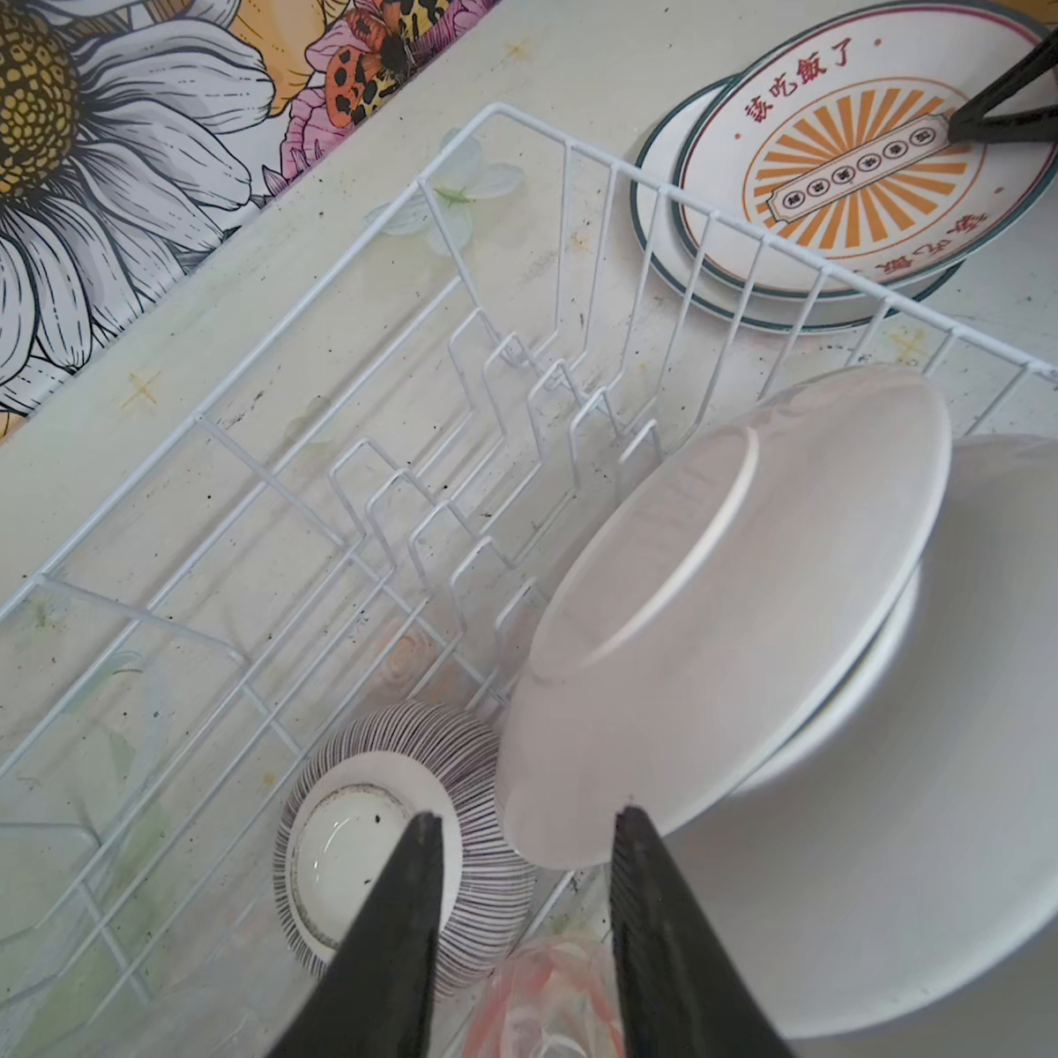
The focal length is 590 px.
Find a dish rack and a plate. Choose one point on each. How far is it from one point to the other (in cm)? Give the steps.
Dish rack: at (0, 894), depth ≈ 30.9 cm
Plate: at (723, 600), depth ≈ 15.1 cm
Offset across the image ≈ 36.4 cm
Depth offset = 30.9 - 15.1 = 15.8 cm
Distance = sqrt(offset across the image^2 + depth offset^2) = sqrt(36.4^2 + 15.8^2) = 39.7 cm
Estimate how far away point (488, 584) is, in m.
0.327
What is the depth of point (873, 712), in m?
0.141
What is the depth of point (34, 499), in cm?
39.4
